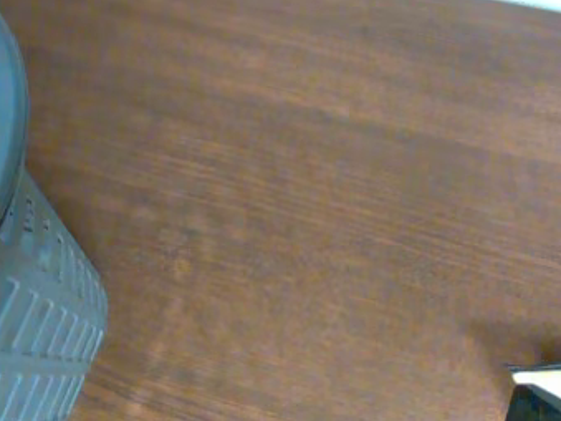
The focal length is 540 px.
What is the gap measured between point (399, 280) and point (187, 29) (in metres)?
0.297

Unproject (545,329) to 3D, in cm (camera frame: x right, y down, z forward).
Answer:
(19.6, 8.8, 40.8)

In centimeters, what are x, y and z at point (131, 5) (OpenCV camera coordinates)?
(-14.3, -19.5, 51.1)

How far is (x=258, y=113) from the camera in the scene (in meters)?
0.470

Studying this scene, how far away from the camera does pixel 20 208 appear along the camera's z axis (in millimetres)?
209

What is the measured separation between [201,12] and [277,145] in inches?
6.17

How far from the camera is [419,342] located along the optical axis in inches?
15.87

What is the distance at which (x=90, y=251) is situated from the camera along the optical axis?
0.425m

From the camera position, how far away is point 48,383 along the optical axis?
28.9 cm

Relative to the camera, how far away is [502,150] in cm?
45.9

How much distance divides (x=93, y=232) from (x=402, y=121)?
0.275 meters

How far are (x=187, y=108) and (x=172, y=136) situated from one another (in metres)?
0.030

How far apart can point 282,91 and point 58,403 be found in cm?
30.6

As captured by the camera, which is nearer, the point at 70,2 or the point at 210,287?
the point at 210,287

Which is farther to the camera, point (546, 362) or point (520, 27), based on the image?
point (520, 27)

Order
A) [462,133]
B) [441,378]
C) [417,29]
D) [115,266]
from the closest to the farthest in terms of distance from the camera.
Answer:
1. [441,378]
2. [115,266]
3. [462,133]
4. [417,29]

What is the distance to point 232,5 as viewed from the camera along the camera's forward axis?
0.510 meters

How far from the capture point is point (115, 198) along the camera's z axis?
44.2 centimetres

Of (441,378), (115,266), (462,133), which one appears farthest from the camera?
(462,133)

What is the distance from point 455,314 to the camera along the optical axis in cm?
41.1

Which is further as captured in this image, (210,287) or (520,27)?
(520,27)

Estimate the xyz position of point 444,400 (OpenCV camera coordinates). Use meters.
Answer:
(0.117, 0.136, 0.389)

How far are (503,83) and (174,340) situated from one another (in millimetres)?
353
